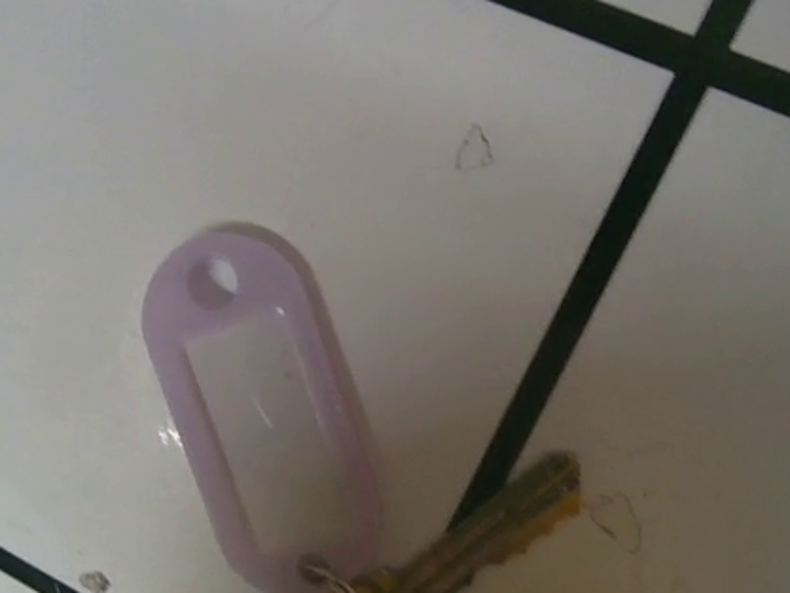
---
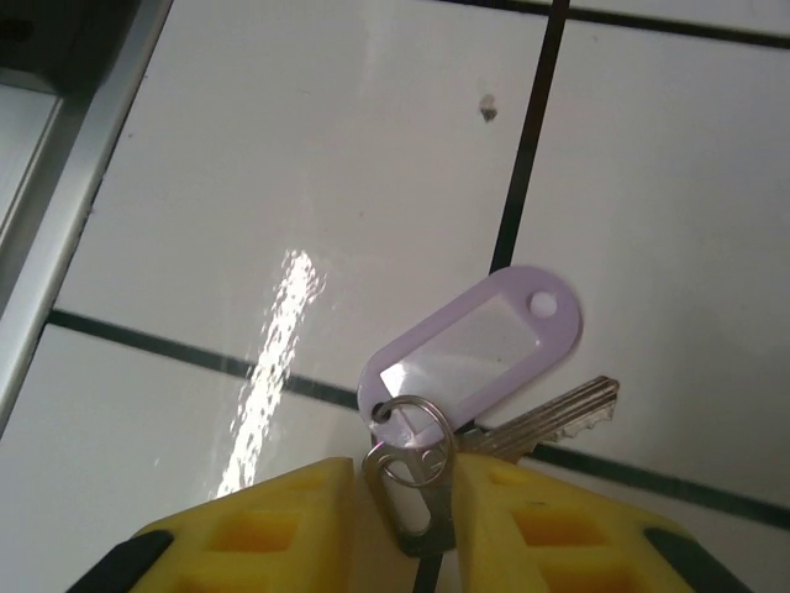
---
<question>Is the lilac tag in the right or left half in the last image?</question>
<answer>Right</answer>
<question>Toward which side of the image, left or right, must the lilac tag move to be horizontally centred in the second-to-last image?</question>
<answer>Right</answer>
